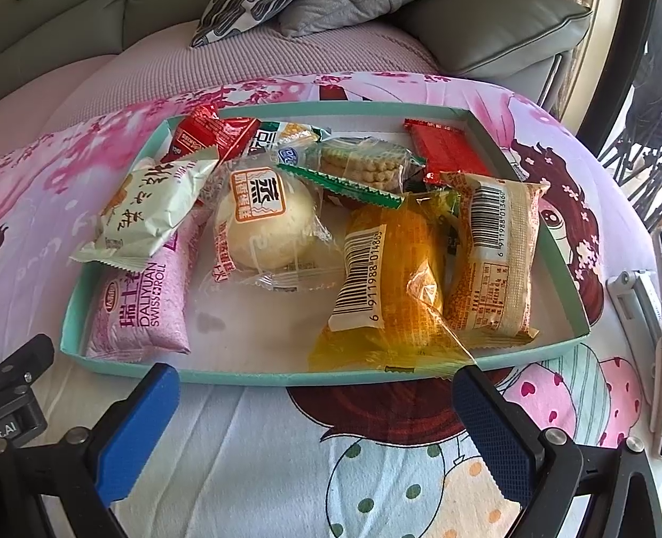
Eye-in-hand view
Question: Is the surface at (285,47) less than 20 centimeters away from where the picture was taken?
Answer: no

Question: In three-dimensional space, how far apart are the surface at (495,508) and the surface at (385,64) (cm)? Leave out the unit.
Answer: 51

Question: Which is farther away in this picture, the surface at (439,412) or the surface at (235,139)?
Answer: surface at (235,139)

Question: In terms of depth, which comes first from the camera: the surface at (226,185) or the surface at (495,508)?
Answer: surface at (495,508)

